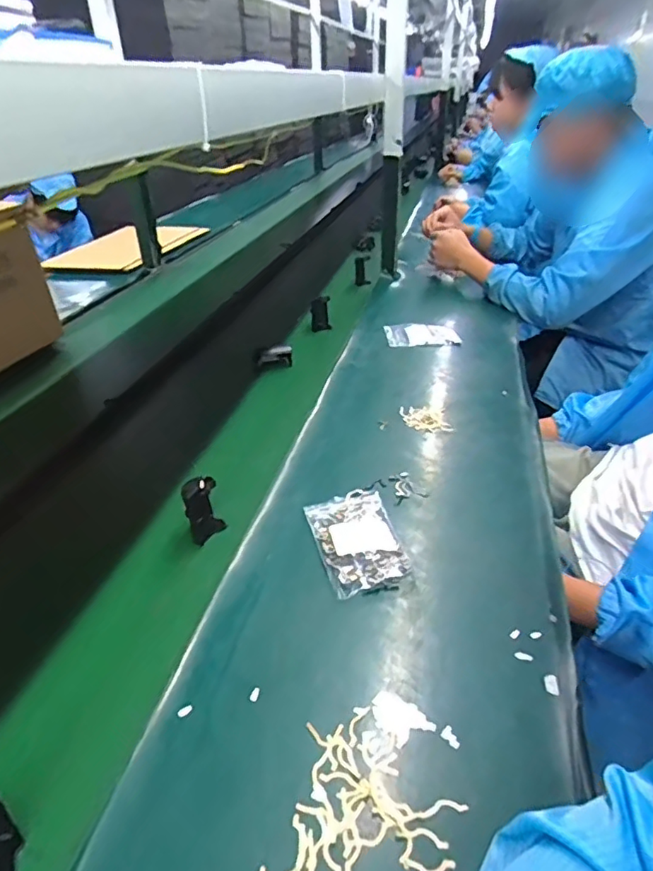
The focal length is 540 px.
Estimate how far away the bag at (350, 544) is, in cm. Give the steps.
Endpoints: (337, 497), (373, 591)
True span: about 11.8 cm
Span in pixels = sqrt((373 - 337)^2 + (591 - 497)^2) = 101 px
Distance from the camera = focal length * true span / span in pixels = 540 * 11.8 / 101 = 63.1 cm
